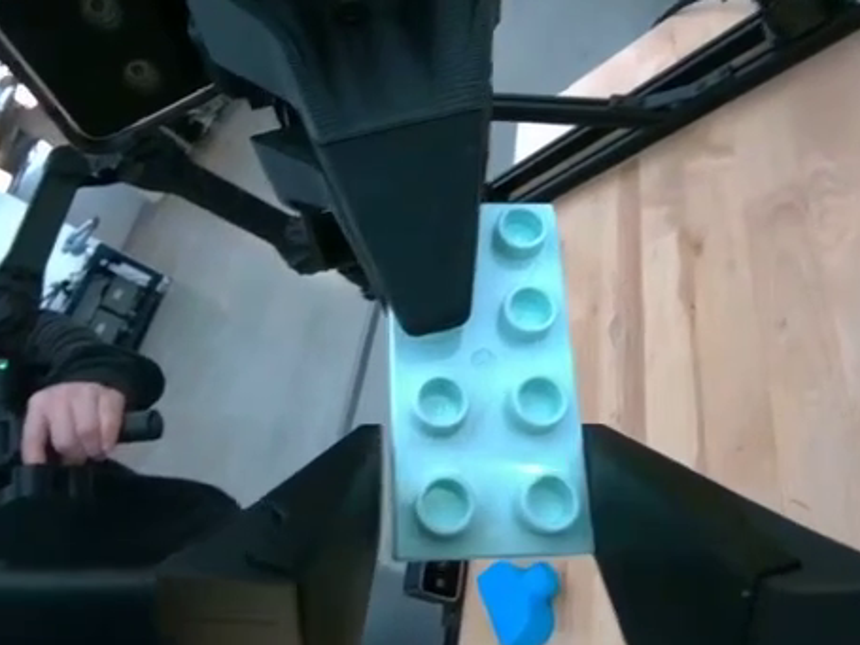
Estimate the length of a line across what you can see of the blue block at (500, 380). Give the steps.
Physical size ≈ 3.1 cm
Edges: (392, 385), (573, 378)
Size in pixels = √((573 - 392)² + (385 - 378)²) = 181 px
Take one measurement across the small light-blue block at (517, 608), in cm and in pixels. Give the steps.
Physical size ≈ 5.2 cm
Edges: (484, 608), (550, 608)
Size in pixels = 550 - 484 = 66 px
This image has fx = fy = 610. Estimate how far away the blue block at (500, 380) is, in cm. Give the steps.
Depth = focal length × physical size / size in pixels = 610 × 3.1 / 181 = 10.4 cm
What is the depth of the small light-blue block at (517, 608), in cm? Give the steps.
Depth = focal length × physical size / size in pixels = 610 × 5.2 / 66 = 48.1 cm
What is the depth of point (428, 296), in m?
0.10
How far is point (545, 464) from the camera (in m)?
0.10
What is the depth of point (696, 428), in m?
0.45
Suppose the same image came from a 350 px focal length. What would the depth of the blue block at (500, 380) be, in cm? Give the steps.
Depth = focal length × physical size / size in pixels = 350 × 3.1 / 181 = 6.0 cm
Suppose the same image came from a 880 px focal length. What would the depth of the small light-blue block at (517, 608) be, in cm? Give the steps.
Depth = focal length × physical size / size in pixels = 880 × 5.2 / 66 = 69.3 cm
